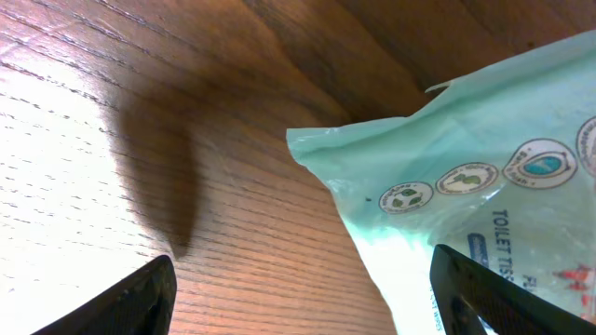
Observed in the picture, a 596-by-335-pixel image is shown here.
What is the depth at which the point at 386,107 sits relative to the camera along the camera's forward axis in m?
0.099

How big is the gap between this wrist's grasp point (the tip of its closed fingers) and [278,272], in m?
0.027

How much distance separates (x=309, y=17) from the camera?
79 mm

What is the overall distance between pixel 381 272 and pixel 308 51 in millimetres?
87

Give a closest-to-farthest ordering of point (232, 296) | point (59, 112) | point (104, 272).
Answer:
1. point (59, 112)
2. point (104, 272)
3. point (232, 296)

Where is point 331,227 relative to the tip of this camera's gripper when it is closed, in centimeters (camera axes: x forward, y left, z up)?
(2.2, -1.4, 1.1)

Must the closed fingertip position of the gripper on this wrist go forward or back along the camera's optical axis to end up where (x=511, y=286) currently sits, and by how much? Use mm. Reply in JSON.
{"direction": "back", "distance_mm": 28}

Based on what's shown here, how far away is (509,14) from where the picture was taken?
0.313ft

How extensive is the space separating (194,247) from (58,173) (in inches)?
1.78

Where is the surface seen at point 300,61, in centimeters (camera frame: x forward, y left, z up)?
(8.4, -0.1, 2.9)

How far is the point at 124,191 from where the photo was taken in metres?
0.087

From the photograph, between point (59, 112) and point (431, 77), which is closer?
point (59, 112)

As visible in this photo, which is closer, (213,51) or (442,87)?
(213,51)

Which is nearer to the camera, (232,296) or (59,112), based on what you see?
(59,112)

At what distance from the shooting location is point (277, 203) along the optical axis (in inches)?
4.11

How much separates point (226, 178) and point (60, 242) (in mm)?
53

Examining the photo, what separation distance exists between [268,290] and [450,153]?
0.283ft

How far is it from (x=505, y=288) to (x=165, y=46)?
3.79 inches

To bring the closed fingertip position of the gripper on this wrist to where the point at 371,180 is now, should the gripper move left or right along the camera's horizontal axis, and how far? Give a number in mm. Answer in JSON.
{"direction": "right", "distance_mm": 24}

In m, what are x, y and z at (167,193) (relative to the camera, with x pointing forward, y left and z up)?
(0.091, 0.039, -0.008)

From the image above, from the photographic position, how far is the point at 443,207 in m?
0.100

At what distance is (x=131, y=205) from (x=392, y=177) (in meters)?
0.080

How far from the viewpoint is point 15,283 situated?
91 millimetres

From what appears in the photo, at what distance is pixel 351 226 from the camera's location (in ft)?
0.347

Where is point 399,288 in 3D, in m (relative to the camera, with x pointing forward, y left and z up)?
(0.123, -0.043, -0.050)

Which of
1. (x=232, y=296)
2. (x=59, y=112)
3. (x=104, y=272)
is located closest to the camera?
(x=59, y=112)

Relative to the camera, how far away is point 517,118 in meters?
0.087
